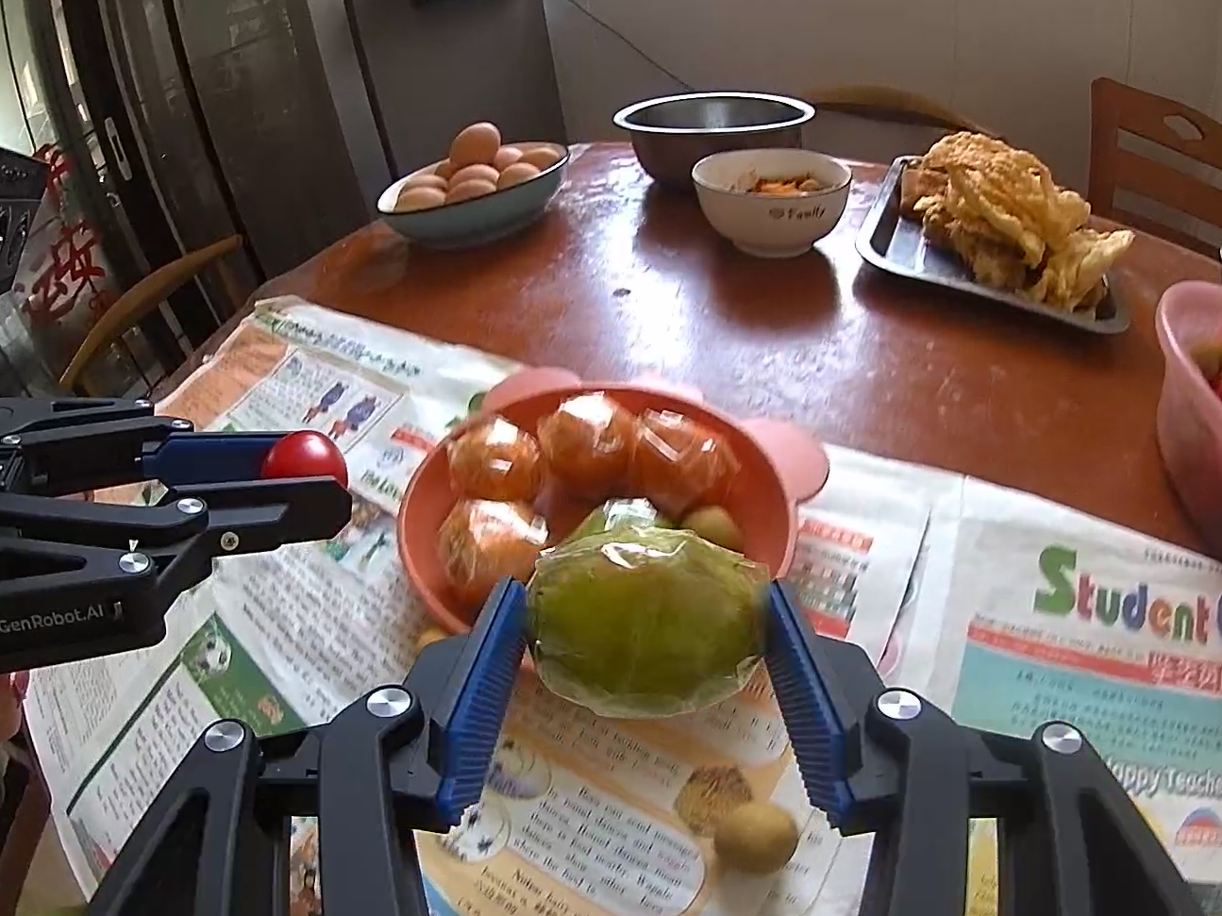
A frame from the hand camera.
The physical width of the plastic-wrapped green fruit at <646, 621> comes out to 5 cm.
The plastic-wrapped green fruit at <646, 621> sits 10 cm from the camera.
Out of the orange bowl at <761, 506> and the white bowl at <761, 225>, the one further from the camera is the white bowl.
